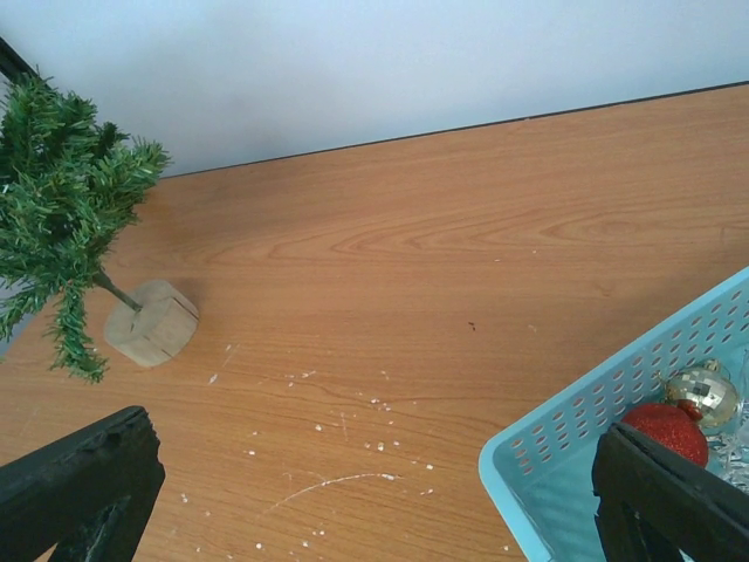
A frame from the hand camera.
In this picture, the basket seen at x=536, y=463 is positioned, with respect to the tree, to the right.
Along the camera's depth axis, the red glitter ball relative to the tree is closer.
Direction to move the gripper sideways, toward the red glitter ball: right.
